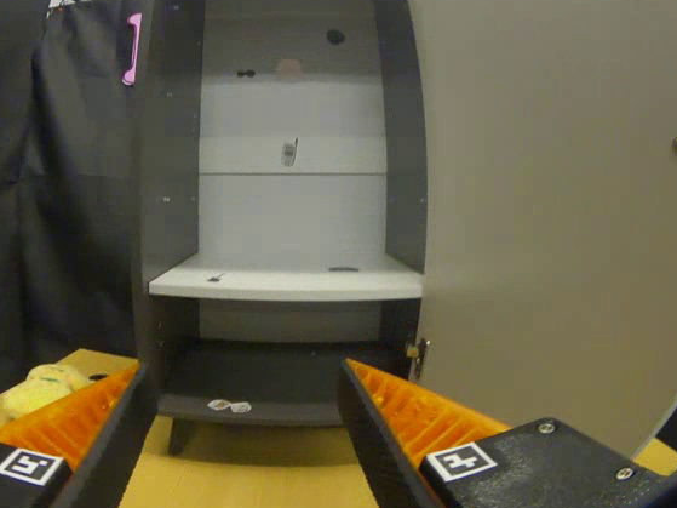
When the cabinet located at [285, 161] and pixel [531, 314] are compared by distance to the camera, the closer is pixel [531, 314].
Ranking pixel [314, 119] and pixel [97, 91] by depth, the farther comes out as pixel [97, 91].
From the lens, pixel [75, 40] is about 86.2cm away.
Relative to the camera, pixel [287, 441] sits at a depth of 56.5cm.
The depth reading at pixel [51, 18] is 83.5cm.
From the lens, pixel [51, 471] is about 5.9cm away.
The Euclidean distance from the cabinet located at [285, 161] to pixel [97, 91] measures 71.1cm.
